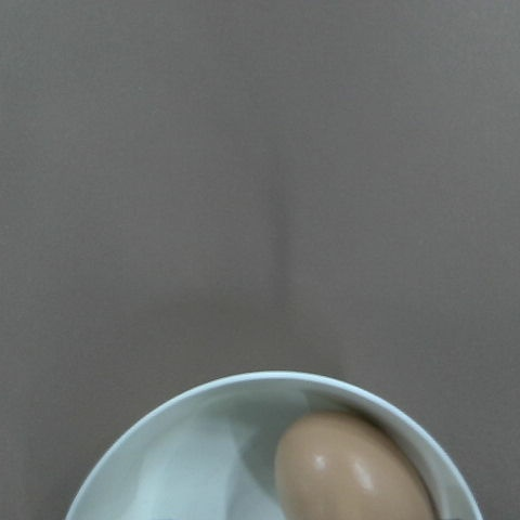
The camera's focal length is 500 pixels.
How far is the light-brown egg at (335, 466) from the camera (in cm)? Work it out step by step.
Real size ≈ 4.2 cm
Opposite edges: (275, 466), (412, 466)
Size in the image = 412 − 275 = 137 px
Depth = focal length × real size ÷ size in the image = 500 × 4.2 ÷ 137 = 15.3 cm
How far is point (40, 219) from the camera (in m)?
0.19
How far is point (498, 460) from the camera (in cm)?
18.3
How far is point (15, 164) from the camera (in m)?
0.19
